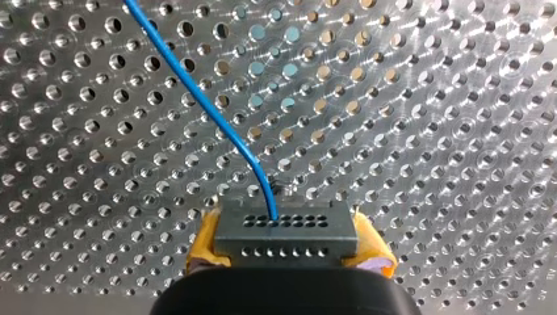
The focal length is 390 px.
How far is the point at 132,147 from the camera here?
25.4 cm

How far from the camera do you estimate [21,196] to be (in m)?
0.267

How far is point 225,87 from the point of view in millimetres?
238

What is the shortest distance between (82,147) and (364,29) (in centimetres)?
18.8

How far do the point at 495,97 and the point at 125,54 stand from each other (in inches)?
8.75

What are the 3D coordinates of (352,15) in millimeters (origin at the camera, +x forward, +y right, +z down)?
(222, 41, -86)

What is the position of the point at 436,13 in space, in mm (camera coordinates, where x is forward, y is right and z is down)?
(222, 87, -86)

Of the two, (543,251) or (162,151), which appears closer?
(162,151)

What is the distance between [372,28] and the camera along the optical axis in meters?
0.225

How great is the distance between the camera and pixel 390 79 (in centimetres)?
23.7

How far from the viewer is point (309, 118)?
0.809 ft

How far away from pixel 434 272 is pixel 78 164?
26.1 centimetres

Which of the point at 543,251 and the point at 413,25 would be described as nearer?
the point at 413,25

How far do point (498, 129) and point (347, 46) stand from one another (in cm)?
11.1

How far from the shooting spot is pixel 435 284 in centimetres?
30.1

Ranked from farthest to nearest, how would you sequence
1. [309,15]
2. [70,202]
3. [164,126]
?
[70,202], [164,126], [309,15]

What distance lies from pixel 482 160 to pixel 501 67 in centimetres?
6.0

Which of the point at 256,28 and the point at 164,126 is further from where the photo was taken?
the point at 164,126

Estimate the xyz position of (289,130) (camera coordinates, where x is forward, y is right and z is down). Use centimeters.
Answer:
(25.0, 0.6, -2.4)

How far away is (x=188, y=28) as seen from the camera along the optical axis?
22.6cm

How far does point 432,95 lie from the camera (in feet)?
0.790

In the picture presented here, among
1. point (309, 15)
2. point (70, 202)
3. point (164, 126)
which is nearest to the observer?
point (309, 15)

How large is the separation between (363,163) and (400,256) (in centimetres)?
8.2
